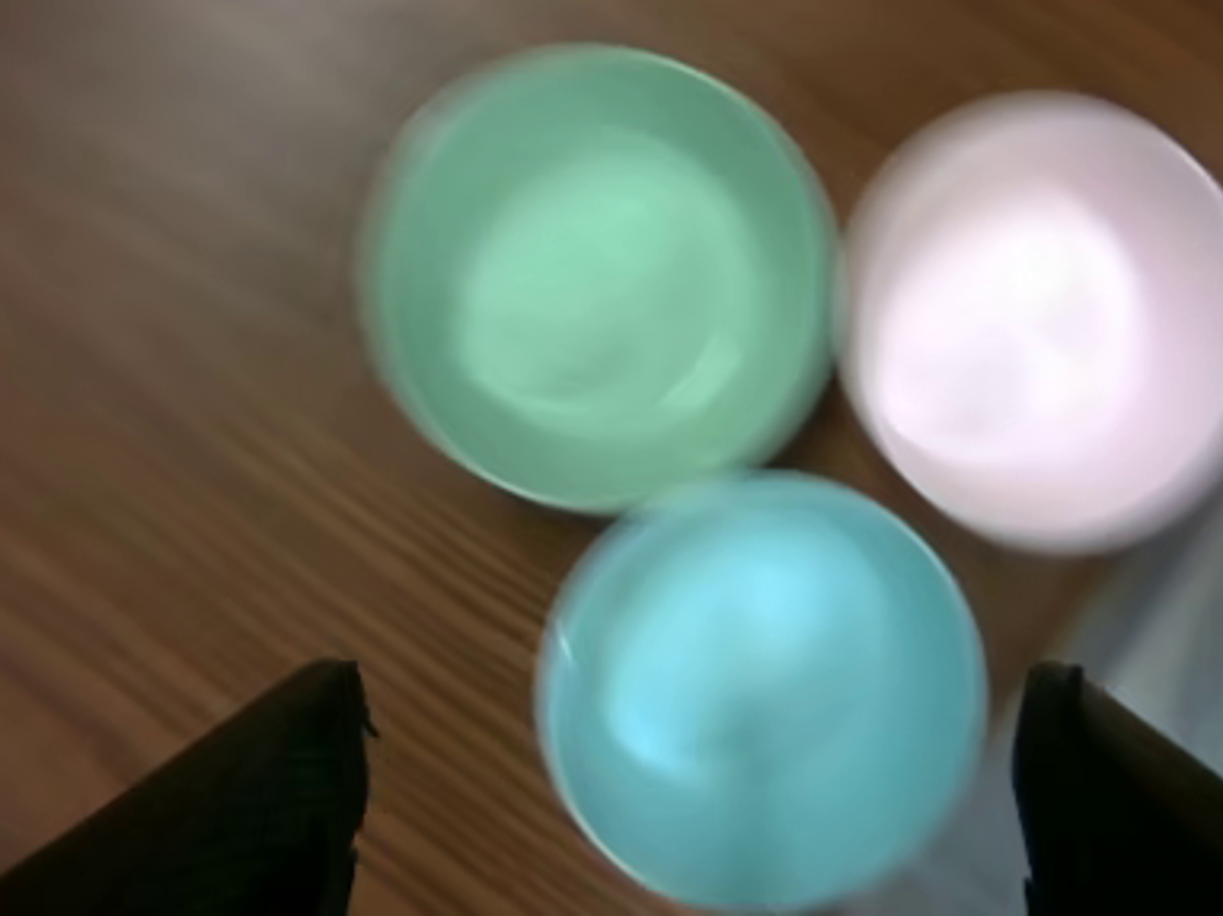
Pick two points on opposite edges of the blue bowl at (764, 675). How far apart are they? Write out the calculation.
Real size: about 13.2 cm
Opposite edges: (538, 690), (981, 690)
Apparent size = 981 - 538 = 443 px
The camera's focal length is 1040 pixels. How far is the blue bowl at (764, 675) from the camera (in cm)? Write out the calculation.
Distance from the camera = focal length * real size / apparent size = 1040 * 13.2 / 443 = 31.0 cm
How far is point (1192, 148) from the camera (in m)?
0.332
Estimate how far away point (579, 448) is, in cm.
31.3
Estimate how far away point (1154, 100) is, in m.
0.330
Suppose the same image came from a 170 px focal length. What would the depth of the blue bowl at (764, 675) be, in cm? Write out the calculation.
Distance from the camera = focal length * real size / apparent size = 170 * 13.2 / 443 = 5.1 cm
